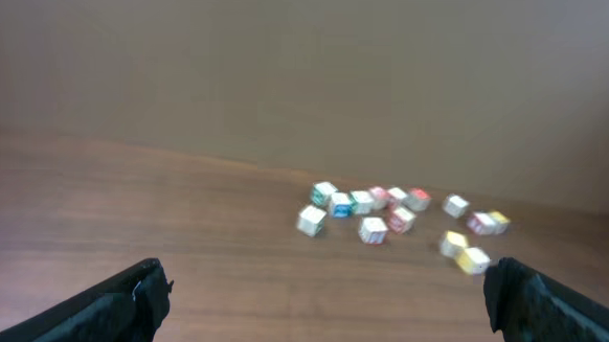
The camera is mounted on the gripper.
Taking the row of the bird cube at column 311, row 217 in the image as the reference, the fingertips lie below it.
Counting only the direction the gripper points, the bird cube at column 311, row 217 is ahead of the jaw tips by 0.357 m.
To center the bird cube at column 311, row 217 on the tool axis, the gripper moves 0.033 m to the left and 0.242 m down.
